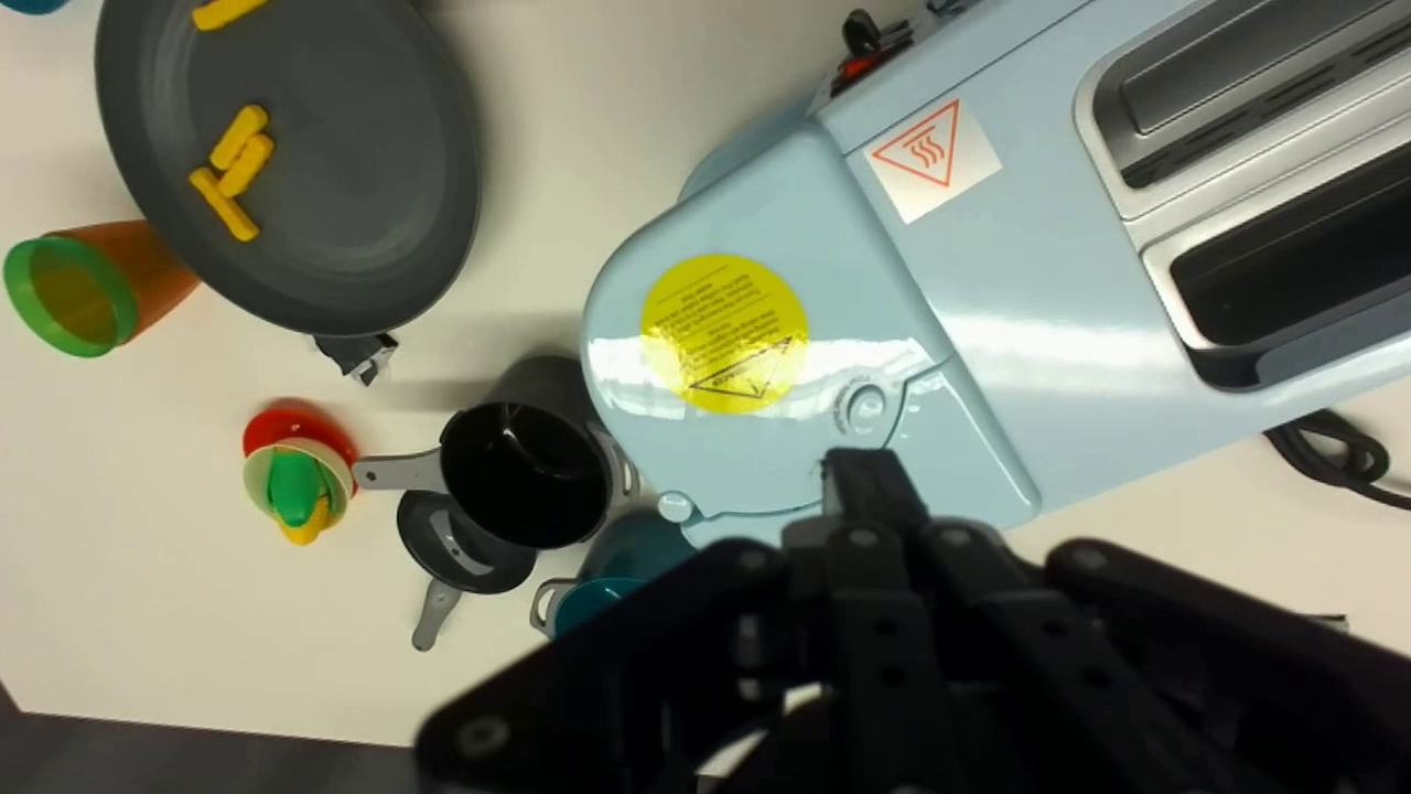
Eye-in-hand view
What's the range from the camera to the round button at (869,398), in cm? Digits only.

30.4

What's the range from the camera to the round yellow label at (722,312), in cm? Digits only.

30.0

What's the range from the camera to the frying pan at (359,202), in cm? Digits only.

53.1

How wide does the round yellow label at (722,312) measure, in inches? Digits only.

2.5

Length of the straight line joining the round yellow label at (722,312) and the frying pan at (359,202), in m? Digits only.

0.343

